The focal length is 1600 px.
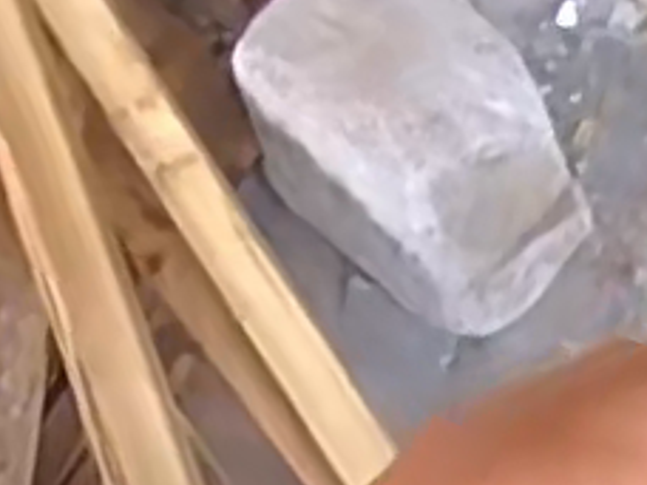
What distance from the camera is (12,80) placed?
631 millimetres

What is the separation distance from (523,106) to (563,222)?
0.07 metres

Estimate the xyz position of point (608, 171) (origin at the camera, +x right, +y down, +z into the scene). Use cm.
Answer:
(13.2, -3.3, 73.3)

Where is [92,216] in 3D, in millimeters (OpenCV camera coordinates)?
(-88, -10, 623)

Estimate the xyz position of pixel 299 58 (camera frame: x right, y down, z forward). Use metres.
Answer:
(-0.009, -0.072, 0.630)

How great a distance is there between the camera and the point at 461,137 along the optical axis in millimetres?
607

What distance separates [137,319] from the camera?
2.043 feet

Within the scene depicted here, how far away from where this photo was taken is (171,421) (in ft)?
1.98

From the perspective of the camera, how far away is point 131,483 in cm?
59.1

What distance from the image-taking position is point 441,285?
2.091ft

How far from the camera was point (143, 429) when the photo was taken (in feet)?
1.96

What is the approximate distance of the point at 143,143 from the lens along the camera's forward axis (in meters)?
0.64

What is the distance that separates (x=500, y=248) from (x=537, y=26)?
0.17 meters

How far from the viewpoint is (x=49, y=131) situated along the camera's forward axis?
63.1 cm
